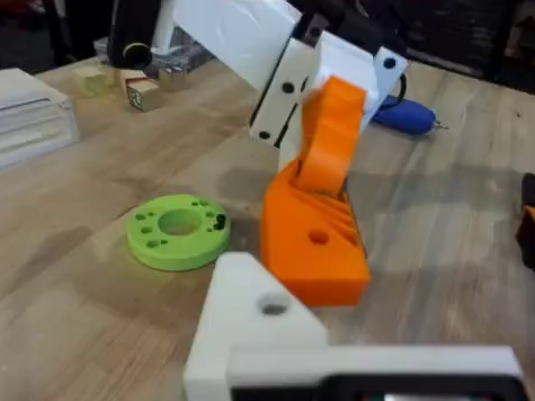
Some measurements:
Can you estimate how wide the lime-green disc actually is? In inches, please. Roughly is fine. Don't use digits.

three inches

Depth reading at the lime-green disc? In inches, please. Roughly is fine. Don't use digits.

fifteen inches

